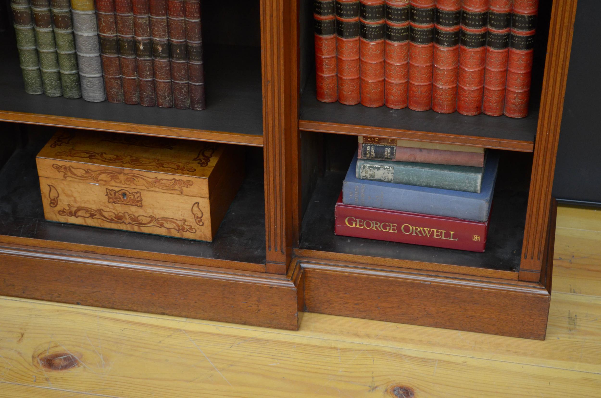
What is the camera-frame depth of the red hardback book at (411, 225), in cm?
213.3
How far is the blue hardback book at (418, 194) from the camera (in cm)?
211.7
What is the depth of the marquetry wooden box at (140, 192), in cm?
216.4
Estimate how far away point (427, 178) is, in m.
2.11
